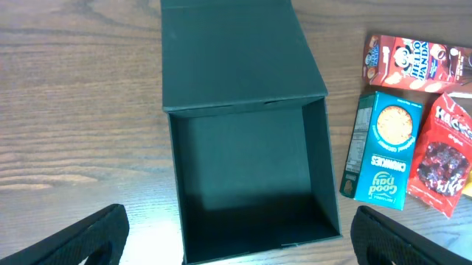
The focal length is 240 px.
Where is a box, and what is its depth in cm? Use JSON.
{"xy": [376, 174], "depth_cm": 34.3}
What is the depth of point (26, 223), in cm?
32.8
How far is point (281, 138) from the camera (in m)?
0.373
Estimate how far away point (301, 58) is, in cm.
32.1
